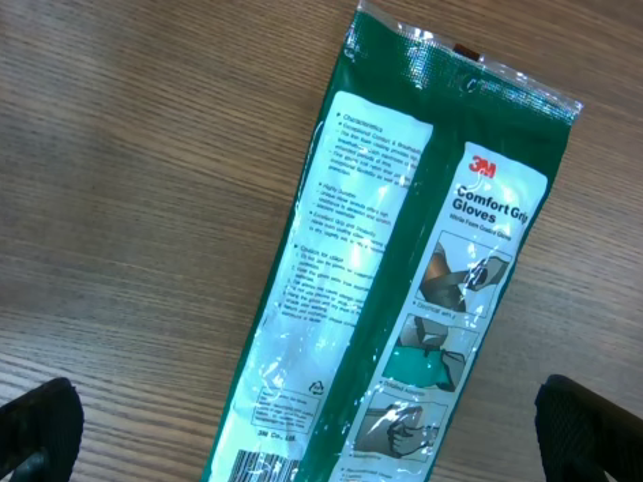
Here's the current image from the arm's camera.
How far sideways must you move the gripper to be aligned with the package located at (436,150)? Answer in centimetres. Answer in a sentence. -> Lining my fingers up with the package located at (436,150) takes a sideways move of 6.4 centimetres right.
How far must I push the gripper forward so the fingertips line up with the package located at (436,150)? Answer in centimetres. Answer in a sentence. -> The along-axis distance from the fingertips to the package located at (436,150) works out to 15.2 centimetres.
